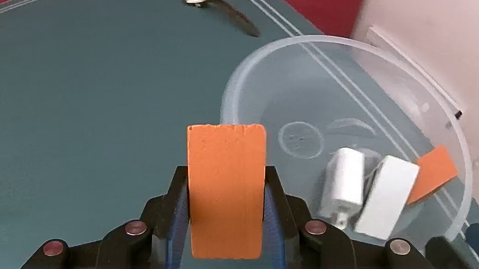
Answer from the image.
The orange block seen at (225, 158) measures 2.9 centimetres across.
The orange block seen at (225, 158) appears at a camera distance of 10.3 centimetres.
